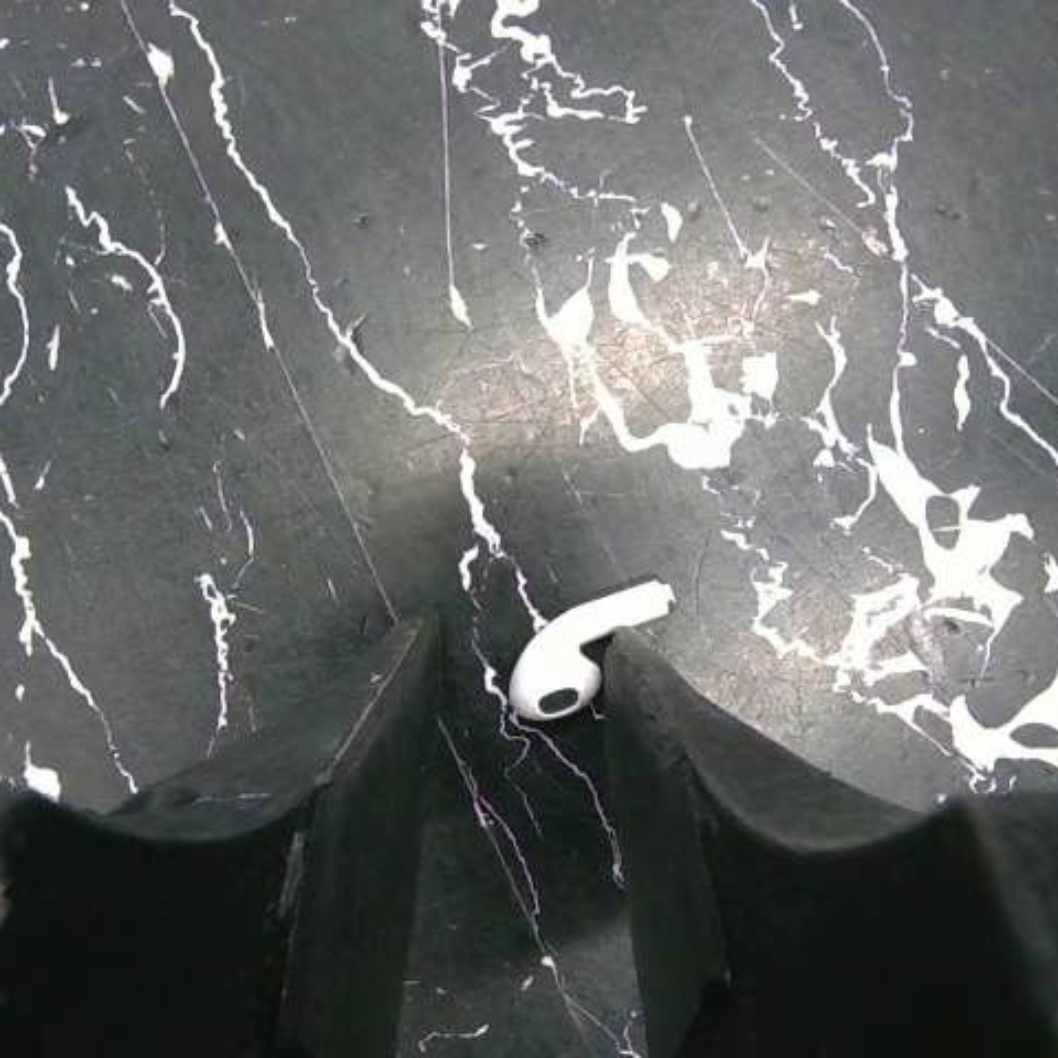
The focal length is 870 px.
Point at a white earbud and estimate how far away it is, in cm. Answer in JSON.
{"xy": [556, 682], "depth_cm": 14.6}
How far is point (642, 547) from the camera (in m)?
0.15
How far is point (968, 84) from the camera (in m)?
0.15
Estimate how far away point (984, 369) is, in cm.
15.0
